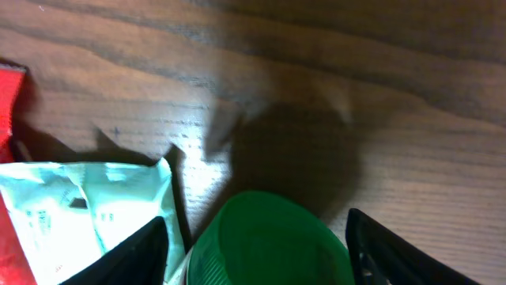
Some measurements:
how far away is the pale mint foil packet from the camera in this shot It's about 11.1 cm away.
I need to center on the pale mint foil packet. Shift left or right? The pale mint foil packet? left.
